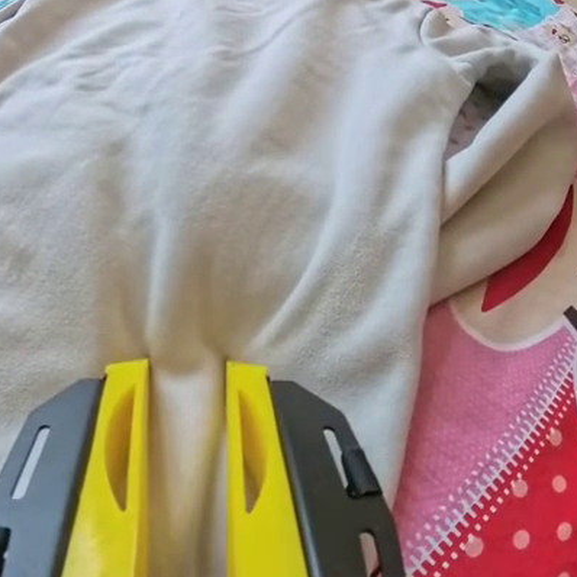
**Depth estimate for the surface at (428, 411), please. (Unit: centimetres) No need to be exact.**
16 centimetres

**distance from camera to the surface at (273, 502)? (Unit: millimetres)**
74 millimetres

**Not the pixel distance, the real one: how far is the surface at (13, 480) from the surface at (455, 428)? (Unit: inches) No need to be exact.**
6 inches

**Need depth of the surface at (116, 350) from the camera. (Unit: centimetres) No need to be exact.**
13 centimetres

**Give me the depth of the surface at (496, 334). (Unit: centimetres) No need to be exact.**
19 centimetres

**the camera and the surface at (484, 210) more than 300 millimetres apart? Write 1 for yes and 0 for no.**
0

